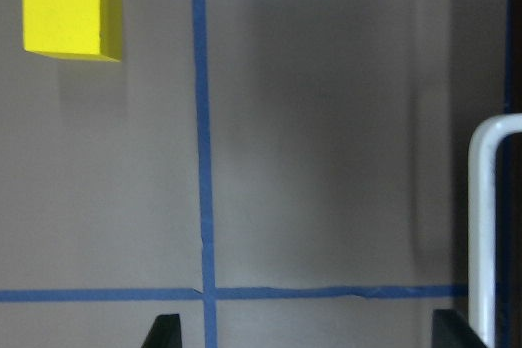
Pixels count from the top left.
- range to the white handle near (496, 128) (centimeters): 21.0
- tool tip to the yellow block near (71, 8) along axis (centimeters): 15.5
- the white handle near (496, 128) lateral offset from jaws (centimeters; count right as positive): +9.0
- required vertical TCP shift to the white handle near (496, 128), wrist frame (centimeters; use signs: + is down): -6.6
- Image-frame vertical shift to point the fingers at the yellow block near (71, 8): up
- left or right from the jaws to the yellow block near (71, 8): left
